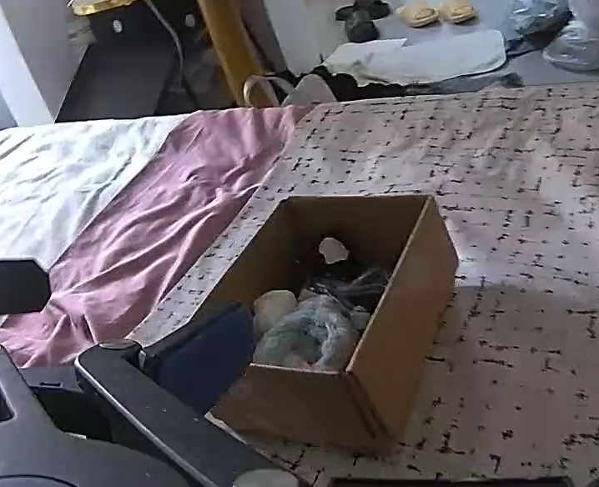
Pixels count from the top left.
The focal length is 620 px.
The range from the camera to the spot at pixel x=261, y=401 is 43.8 cm.
The vector from the spot at pixel x=408, y=387 to the spot at pixel x=180, y=416 has a length of 39.0 cm.
The distance from the camera to the spot at pixel x=295, y=406 comes out to 42.1 cm.
In the comparison between the spot at pixel x=180, y=416 and the spot at pixel x=408, y=387, the closer to the camera is the spot at pixel x=180, y=416.
The spot at pixel x=568, y=407 sits 40.8 cm from the camera.
Looking through the camera, the spot at pixel x=160, y=9 is about 154.3 cm away.
